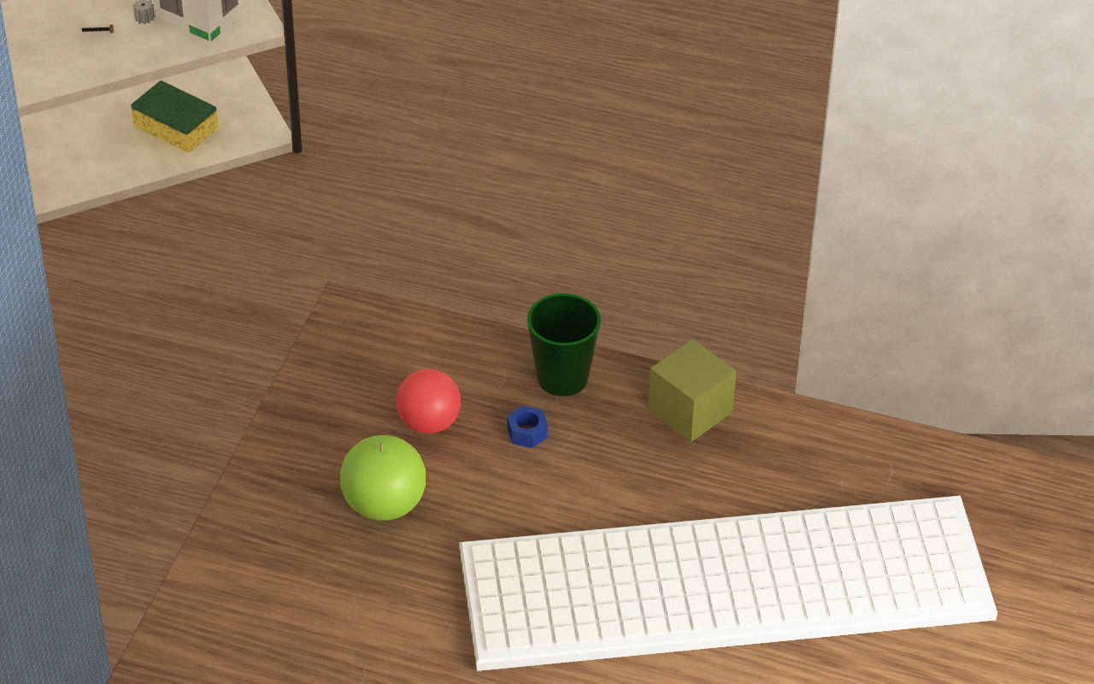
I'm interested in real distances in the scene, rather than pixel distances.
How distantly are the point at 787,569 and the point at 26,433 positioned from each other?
85.7 centimetres

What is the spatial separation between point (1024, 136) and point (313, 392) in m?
1.018

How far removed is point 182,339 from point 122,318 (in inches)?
3.54

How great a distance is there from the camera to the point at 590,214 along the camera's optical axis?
372.3 cm

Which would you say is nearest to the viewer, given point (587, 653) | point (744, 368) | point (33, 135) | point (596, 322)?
point (587, 653)

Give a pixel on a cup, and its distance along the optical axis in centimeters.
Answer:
[563,341], 247.1 centimeters

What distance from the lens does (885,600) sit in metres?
2.273

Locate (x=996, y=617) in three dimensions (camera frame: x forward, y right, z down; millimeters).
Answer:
(2277, 373, 229)

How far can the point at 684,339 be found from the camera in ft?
11.667

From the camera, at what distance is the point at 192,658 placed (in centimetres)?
224.4

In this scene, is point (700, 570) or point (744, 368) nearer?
point (700, 570)

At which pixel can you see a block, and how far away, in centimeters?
(691, 390), 239.0 centimeters

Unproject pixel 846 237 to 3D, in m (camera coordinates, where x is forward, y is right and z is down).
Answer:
(3.204, 0.350, -0.122)

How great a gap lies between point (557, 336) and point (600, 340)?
108.8cm

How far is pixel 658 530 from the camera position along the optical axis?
2324 mm

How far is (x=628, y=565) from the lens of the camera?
2.301 metres

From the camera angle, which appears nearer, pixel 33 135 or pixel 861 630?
pixel 861 630

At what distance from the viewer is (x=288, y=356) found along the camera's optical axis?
2.487m

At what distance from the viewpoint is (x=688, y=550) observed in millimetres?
2309
